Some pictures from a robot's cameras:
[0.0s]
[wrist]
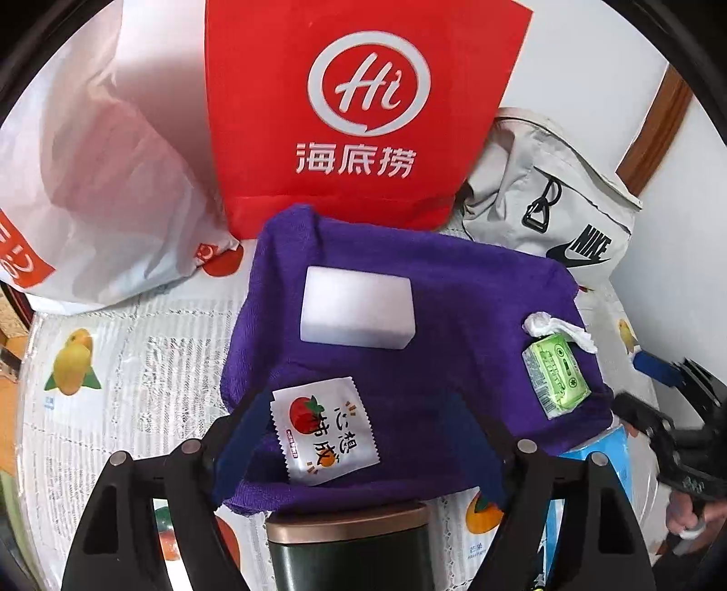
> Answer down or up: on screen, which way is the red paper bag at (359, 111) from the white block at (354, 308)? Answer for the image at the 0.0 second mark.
up
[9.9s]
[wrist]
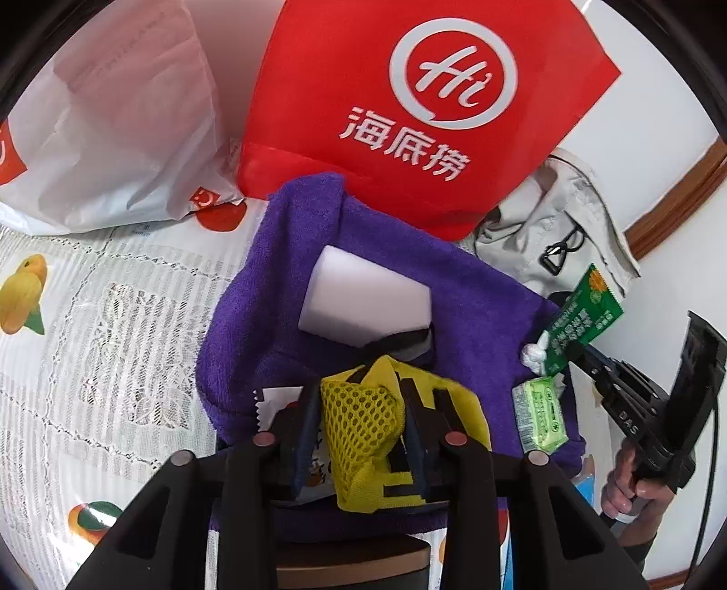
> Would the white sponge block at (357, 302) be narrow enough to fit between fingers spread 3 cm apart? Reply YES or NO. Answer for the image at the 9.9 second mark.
NO
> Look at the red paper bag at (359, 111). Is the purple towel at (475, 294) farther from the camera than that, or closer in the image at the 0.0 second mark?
farther
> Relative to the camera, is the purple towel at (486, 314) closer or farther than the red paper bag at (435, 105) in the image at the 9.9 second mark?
farther
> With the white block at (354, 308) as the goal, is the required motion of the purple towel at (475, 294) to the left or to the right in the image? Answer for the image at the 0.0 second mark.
left
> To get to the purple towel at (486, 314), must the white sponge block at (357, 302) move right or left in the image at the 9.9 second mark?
right
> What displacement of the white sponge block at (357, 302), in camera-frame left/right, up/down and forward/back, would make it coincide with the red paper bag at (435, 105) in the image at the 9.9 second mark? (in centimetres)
right by 5.0 cm, up by 12.8 cm, back by 2.3 cm
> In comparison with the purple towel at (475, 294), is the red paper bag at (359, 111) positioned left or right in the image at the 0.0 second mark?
left
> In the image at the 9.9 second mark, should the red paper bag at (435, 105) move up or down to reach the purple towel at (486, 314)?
down
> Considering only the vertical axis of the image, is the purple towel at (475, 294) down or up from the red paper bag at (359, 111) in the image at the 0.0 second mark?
down
